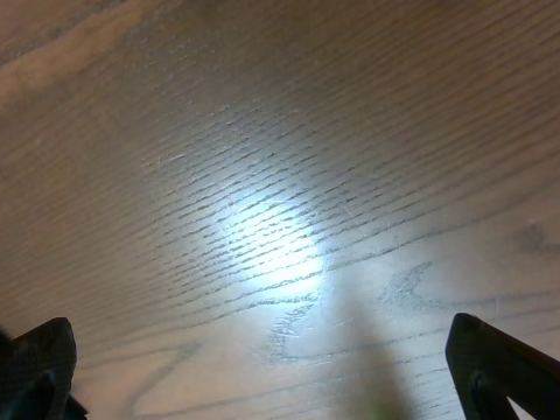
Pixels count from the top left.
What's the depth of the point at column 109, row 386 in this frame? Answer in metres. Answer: Approximately 0.280 metres.
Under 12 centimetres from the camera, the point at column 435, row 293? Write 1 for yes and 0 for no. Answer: 0
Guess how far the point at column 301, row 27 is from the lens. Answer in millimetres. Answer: Approximately 171 millimetres.
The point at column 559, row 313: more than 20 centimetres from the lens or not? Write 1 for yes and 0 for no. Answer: 1
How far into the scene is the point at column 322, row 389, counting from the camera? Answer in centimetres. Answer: Approximately 27.4 centimetres.
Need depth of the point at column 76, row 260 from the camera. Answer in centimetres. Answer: Approximately 23.0 centimetres.
